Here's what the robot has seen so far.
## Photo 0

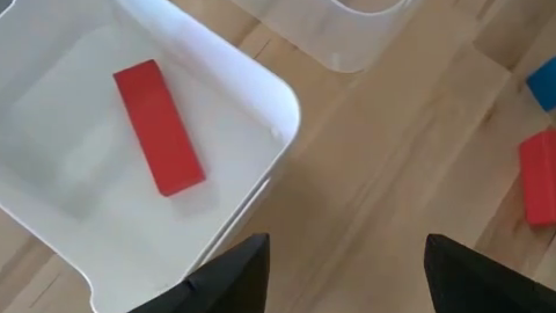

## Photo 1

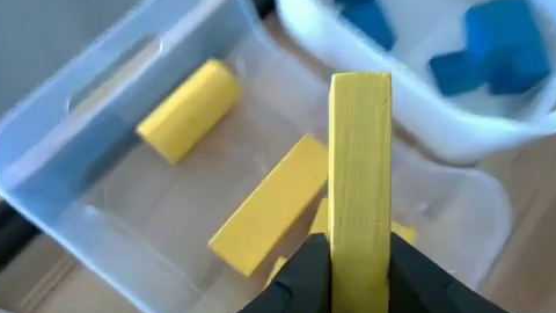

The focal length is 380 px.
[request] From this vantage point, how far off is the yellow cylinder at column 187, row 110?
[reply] 215 mm
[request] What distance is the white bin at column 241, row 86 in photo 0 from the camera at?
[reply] 224 mm
